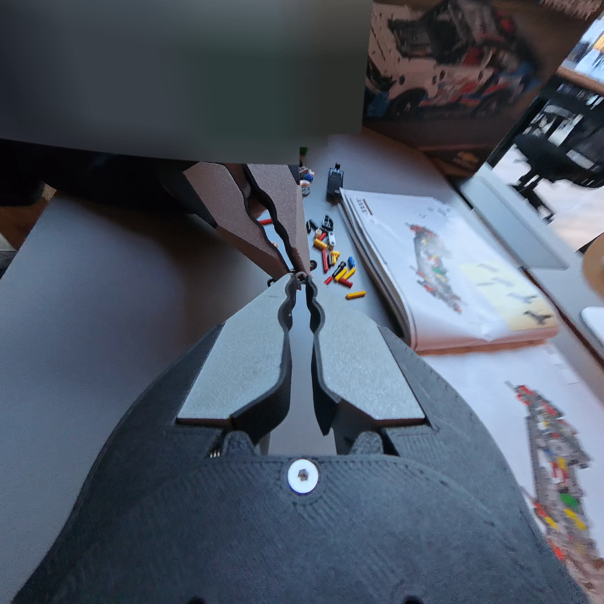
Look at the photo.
Q: How far is the grey table located at (131, 294) from where the picture was taken? A rough figure will do.
A: 0.22 metres
Q: What's the depth to the car-picture box located at (457, 65)? A rough figure will do.
A: 0.45 metres
Q: Work out how far the point at (490, 137) is from the camera's viewpoint. A rough figure will do.
A: 0.49 metres
Q: Could you tell me how far apart the car-picture box located at (457, 65) and the grey table located at (131, 294) really are? A rough figure will do.
A: 0.63 metres
Q: What is the distance between the camera and the point at (157, 409)? A rough figure will do.
A: 0.07 metres
Q: Based on this photo, what's the distance between the point at (152, 248) and the point at (457, 416)? A rough figure will do.
A: 0.27 metres
Q: how far apart the point at (544, 160) and the point at (157, 409)
A rough figure will do.
A: 2.53 metres
Q: Estimate the distance between the camera and the point at (274, 593). A rough figure will do.
A: 0.04 metres
